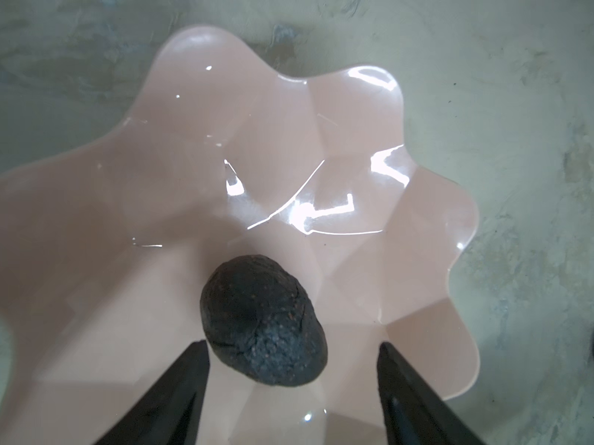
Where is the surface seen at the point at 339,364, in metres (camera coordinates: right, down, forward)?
(0.030, 0.096, 0.183)

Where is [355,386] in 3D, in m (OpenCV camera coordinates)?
(0.041, 0.107, 0.179)

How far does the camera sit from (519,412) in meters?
0.304

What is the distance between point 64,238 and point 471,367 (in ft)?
0.750

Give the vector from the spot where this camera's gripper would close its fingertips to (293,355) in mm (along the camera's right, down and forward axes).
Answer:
(1, 14, 31)

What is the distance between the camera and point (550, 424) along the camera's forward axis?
32.9 centimetres

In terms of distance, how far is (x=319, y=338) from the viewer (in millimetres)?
147

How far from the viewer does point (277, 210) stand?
0.174 m

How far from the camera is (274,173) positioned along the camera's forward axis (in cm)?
16.2

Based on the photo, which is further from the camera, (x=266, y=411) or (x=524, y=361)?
(x=524, y=361)

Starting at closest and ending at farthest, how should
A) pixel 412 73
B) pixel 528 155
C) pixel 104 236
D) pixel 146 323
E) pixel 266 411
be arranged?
pixel 104 236 < pixel 146 323 < pixel 266 411 < pixel 412 73 < pixel 528 155

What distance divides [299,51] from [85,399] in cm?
22.9

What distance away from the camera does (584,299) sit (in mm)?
357

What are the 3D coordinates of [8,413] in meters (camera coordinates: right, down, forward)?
(-0.102, 0.063, 0.088)

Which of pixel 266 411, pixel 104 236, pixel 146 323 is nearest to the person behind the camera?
pixel 104 236

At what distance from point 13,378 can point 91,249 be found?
4.8 centimetres

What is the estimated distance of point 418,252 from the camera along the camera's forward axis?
0.179 m

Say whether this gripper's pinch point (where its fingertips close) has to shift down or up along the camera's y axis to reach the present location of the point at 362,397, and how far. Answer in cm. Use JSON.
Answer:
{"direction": "down", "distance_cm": 6.4}

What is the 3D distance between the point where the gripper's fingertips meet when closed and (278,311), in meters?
0.028

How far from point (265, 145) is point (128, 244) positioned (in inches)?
3.49

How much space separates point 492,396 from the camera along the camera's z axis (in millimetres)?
284

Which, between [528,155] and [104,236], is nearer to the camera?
[104,236]

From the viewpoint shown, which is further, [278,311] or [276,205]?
[276,205]

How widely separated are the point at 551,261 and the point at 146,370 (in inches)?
17.55

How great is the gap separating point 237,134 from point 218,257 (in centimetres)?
7.3

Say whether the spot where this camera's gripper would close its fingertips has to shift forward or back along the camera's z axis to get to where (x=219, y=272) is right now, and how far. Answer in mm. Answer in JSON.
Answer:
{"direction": "forward", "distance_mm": 27}

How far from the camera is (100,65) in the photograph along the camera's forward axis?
0.139 metres
